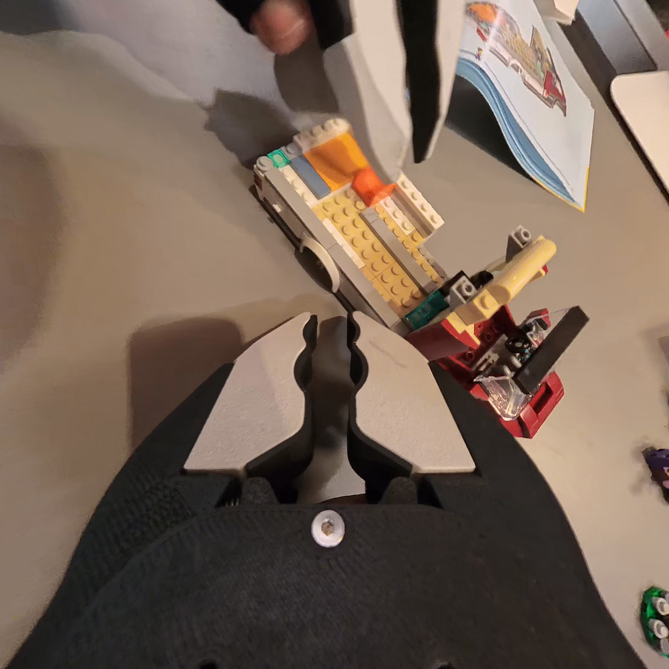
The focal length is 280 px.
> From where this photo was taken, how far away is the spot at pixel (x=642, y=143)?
about 26.7cm
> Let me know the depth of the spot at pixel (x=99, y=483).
about 11.4cm
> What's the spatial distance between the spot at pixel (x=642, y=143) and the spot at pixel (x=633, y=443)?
about 28.2cm
